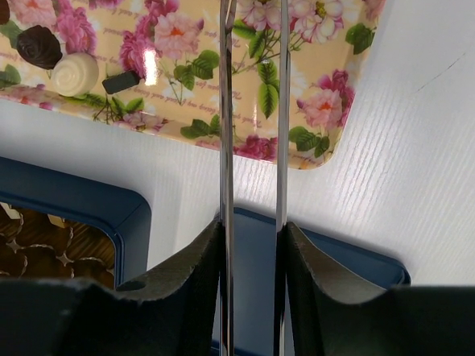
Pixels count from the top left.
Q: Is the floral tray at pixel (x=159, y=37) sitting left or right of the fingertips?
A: left
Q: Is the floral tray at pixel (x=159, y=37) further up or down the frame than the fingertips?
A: up
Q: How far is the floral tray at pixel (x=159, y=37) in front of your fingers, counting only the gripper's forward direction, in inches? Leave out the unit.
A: 5.6
